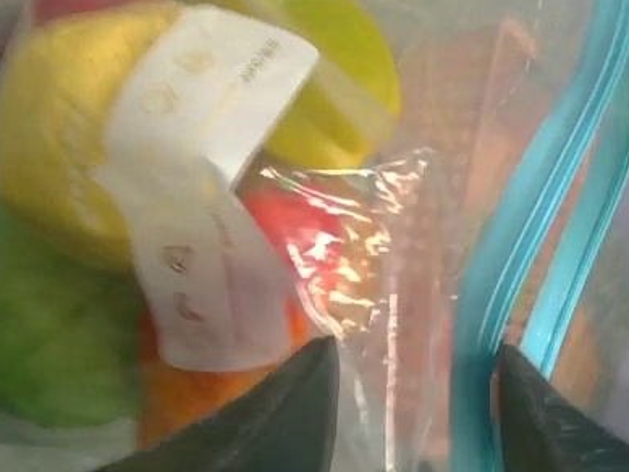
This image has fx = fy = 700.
The spot at pixel <215, 42> has a depth from the camera of 0.210 m.
Relative to the camera, the spot at pixel <105, 55> sits at a depth of 0.206 m.
Relative to the camera, the spot at pixel <211, 458> sits at a depth of 0.085 m.
The spot at pixel <5, 236> has a depth from the camera of 0.241 m.
Between the spot at pixel <46, 448> and the spot at pixel <105, 55>, the distance is 0.202 m.
The depth of the spot at pixel <107, 304> exceeds that of the spot at pixel <248, 217> by 0.041 m.
